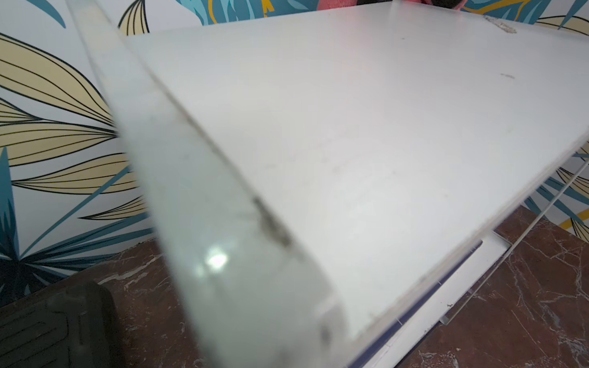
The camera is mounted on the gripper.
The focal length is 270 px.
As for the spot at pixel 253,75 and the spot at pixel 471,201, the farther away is the spot at pixel 253,75.
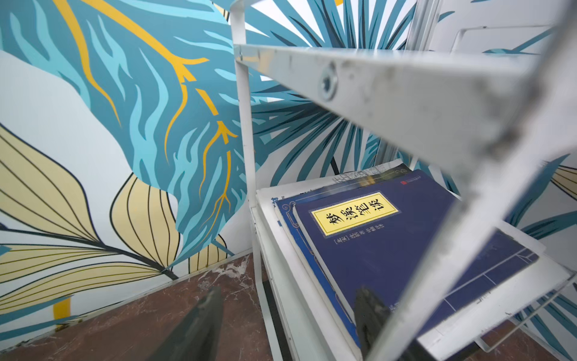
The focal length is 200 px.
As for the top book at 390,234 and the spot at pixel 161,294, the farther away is the spot at pixel 161,294.
